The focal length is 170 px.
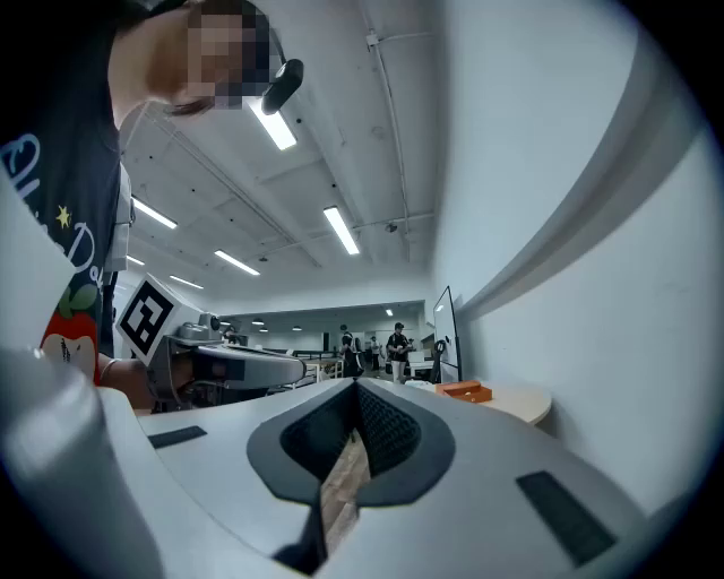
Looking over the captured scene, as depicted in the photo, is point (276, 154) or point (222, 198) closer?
point (276, 154)

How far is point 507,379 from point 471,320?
903 mm

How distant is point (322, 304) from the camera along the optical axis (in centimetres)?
437.0

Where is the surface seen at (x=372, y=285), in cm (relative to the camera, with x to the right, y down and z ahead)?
(33.9, -17.7, 419.4)

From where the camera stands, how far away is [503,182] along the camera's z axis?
673mm

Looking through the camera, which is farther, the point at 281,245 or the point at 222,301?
the point at 222,301

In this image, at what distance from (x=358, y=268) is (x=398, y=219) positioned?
2055mm

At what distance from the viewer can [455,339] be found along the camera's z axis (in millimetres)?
1590

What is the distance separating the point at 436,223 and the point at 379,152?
52.57 inches

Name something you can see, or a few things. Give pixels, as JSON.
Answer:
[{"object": "box", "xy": [464, 392]}]

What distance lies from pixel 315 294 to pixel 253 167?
3.207 meters

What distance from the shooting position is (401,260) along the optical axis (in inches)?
164.85

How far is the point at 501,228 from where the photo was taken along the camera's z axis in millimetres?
813

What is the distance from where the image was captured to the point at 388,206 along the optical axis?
2.633 metres

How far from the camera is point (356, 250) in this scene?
307.3 cm

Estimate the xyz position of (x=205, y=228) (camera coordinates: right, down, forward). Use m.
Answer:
(-3.576, -1.488, 3.049)

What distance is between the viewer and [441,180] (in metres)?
1.729

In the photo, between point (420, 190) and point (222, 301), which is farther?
point (222, 301)
